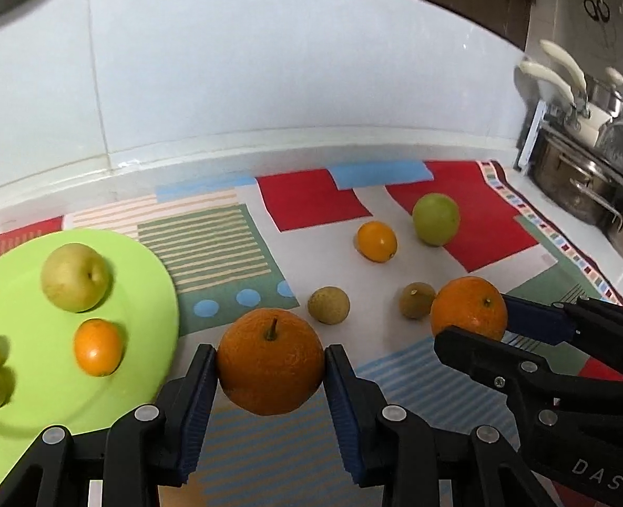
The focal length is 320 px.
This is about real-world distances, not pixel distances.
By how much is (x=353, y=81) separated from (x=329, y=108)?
0.148 feet

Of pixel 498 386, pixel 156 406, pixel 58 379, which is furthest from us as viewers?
pixel 58 379

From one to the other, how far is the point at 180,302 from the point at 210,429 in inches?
3.82

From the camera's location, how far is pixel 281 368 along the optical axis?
100 mm

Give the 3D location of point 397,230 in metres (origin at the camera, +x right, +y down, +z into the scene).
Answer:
(0.088, -0.023, 0.322)

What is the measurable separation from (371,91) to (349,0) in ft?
0.393

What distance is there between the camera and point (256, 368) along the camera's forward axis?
9.9 centimetres

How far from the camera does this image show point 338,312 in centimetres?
21.1

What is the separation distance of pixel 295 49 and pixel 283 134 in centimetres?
9.8

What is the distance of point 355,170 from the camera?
0.380 m

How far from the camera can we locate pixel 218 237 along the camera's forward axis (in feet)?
0.892

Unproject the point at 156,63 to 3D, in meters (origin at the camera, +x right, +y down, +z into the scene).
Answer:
(-0.135, -0.178, 0.234)

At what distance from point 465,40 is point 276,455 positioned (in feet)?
1.729

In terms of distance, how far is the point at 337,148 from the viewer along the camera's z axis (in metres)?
0.370

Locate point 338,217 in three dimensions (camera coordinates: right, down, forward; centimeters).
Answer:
(2.7, -3.6, 32.2)

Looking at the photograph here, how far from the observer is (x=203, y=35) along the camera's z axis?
23.8cm

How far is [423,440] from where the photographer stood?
6.7cm

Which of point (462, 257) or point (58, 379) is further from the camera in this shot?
point (462, 257)

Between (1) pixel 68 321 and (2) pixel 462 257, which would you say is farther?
(2) pixel 462 257

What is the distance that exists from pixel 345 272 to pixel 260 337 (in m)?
0.166

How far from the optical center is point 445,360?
0.133 meters

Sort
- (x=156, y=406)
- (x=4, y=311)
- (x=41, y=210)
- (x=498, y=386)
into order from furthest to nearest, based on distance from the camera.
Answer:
(x=41, y=210) > (x=4, y=311) > (x=498, y=386) > (x=156, y=406)
